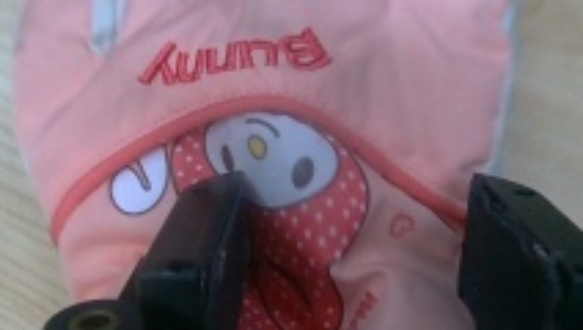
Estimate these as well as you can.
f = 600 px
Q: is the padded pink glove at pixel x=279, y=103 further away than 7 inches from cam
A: No
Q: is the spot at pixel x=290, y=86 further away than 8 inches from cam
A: No
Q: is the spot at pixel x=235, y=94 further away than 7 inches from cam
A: No
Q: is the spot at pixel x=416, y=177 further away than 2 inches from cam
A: Yes
